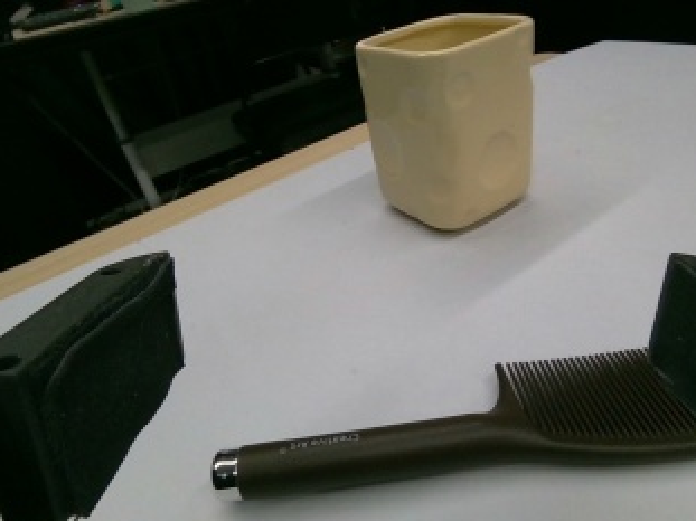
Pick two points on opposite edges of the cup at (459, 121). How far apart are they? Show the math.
Actual span ≈ 9.7 cm
Endpoints: (368, 121), (531, 121)
Apparent span = 531 − 368 = 163 px
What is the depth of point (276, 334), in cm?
25.3
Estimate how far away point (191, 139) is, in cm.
154.7
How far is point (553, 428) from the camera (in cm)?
17.5
